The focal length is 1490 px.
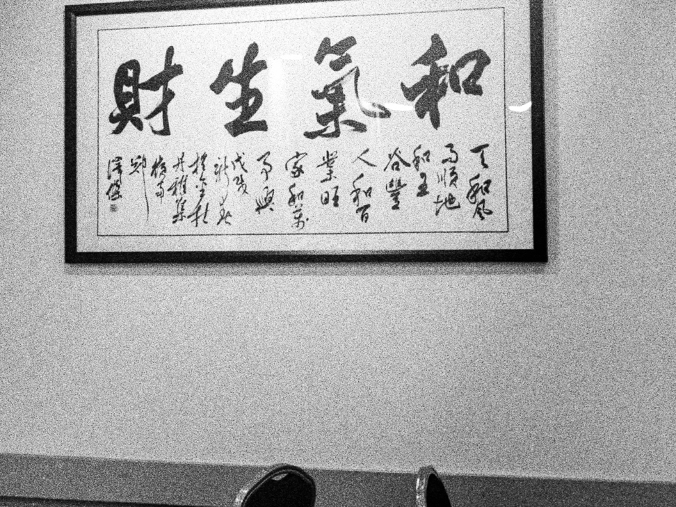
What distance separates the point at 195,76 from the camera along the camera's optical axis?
510 centimetres

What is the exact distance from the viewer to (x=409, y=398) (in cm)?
486

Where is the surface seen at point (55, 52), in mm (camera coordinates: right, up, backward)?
(-1005, 715, -5255)

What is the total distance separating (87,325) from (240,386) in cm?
60

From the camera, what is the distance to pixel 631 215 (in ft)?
15.3

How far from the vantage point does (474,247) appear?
4.79m

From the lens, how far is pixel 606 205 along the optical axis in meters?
4.69

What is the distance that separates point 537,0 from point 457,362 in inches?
46.5

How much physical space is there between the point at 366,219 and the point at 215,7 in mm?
905

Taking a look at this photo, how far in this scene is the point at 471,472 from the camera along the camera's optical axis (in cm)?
478

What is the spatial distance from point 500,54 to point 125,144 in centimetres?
134

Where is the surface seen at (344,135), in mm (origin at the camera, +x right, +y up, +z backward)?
(22, 390, -4935)

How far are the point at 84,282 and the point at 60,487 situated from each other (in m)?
0.71

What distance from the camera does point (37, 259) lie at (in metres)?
5.27

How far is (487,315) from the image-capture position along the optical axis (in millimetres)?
4793

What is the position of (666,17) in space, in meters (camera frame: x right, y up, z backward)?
(1.02, 0.74, -4.64)

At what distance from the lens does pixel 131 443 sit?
5155 millimetres

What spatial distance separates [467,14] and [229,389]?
148cm
